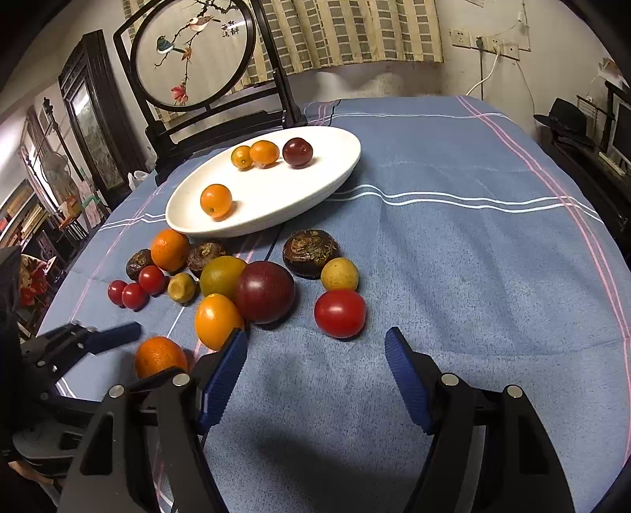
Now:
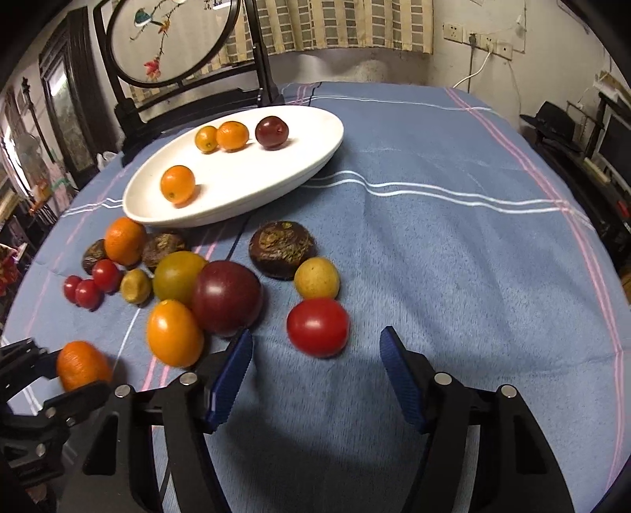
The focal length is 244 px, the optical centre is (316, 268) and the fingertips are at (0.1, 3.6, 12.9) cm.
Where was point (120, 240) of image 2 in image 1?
[166, 248]
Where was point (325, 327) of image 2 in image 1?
[346, 312]
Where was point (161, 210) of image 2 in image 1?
[202, 223]
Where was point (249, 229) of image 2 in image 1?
[282, 238]
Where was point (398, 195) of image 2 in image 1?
[411, 204]
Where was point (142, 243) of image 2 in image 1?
[186, 251]
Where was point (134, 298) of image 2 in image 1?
[180, 297]
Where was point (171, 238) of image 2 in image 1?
[213, 246]
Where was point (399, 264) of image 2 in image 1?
[411, 262]
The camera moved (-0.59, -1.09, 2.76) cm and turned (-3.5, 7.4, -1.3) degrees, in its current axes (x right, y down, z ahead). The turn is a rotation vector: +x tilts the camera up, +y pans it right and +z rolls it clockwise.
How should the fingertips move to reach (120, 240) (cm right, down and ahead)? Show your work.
Same point in image 1: (166, 248)
Lens distortion: too large to triangulate
Depth by eye ≈ 15.7 cm
Right of the camera ≈ -16.8 cm
Down from the camera ≈ -2.5 cm
From the fingertips = (right, down, depth) − fingertips = (-16.8, -2.5, 15.7) − (0.1, 3.6, 12.9) = (-16.9, -6.1, 2.8) cm
Would closing now pinch that exact spot? no
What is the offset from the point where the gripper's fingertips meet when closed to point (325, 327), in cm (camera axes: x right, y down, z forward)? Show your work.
Same point in image 1: (346, 312)
Lens distortion: small
Without the rotation = (346, 312) rotated by (3.5, -7.4, 1.3) degrees = (313, 297)
Parallax in y = 297 − 327 = -30 px
Pixels from centre = 297 − 268 = 29 px
Depth = (focal length × move down − pixels from centre × move ahead) / parallax = (244 × (-1.09) − 29 × 2.76) / (-30) = (-265.96 − 80.04) / (-30) = -346 / (-30) = 11.5 cm
Right of the camera = (x − centre x) × depth / focal length = (325 − 316) × 11.5 / 244 = 0.4 cm
Down from the camera = (y − centre y) × depth / focal length = (327 − 268) × 11.5 / 244 = 2.8 cm
From the fingertips = (right, down, depth) − fingertips = (0.4, 2.8, 11.5) − (0.1, 3.6, 12.9) = (0.3, -0.8, -1.4) cm
Would closing now pinch that exact spot? maybe
